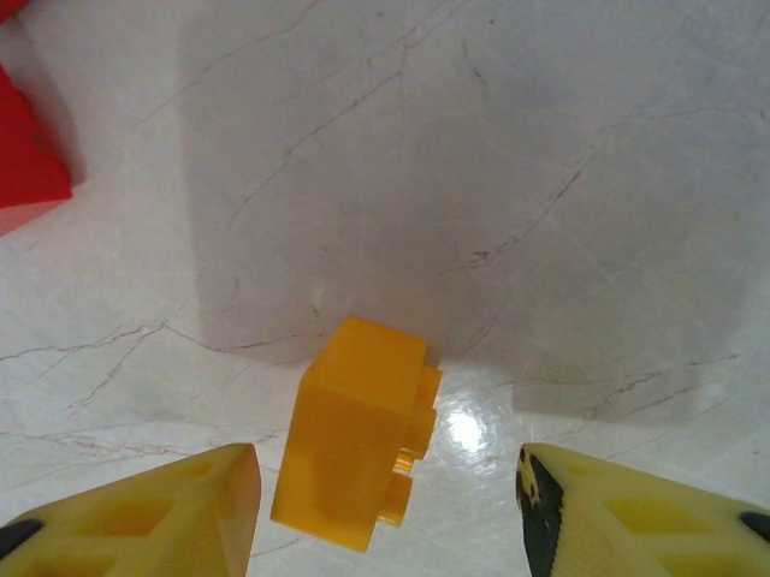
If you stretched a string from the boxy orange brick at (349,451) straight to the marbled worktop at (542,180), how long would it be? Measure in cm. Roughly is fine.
The direct distance between the boxy orange brick at (349,451) and the marbled worktop at (542,180) works out to 6 centimetres.
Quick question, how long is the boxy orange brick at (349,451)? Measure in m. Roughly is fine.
At full length, the boxy orange brick at (349,451) measures close to 0.04 metres.
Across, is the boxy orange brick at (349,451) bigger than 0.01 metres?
yes
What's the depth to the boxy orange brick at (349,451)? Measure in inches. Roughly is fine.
The boxy orange brick at (349,451) sits 3 inches from the camera.
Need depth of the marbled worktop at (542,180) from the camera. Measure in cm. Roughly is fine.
From the viewpoint of this photo, the marbled worktop at (542,180) is 9 centimetres away.
